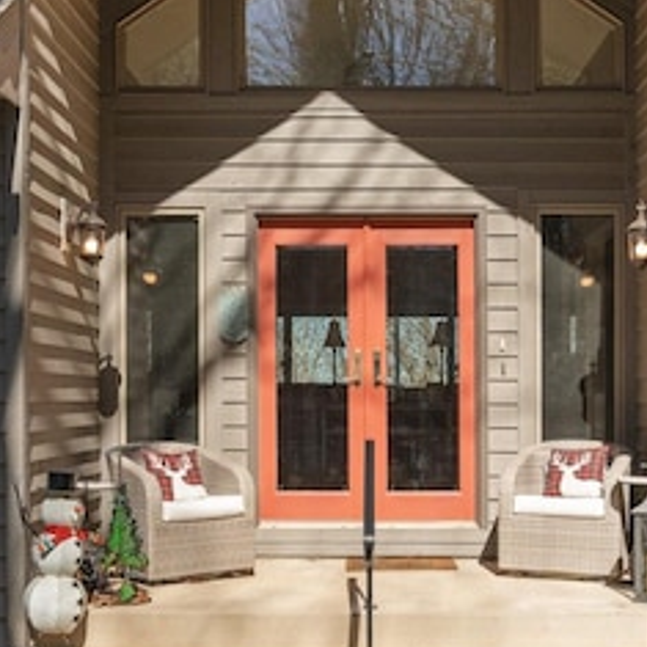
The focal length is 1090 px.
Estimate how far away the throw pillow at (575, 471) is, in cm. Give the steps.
Edges: (545, 471), (605, 471)
Real size: about 32.7 cm
Size in the image = 605 - 545 = 60 px
Depth = focal length * real size / size in the image = 1090 * 32.7 / 60 = 594.0 cm
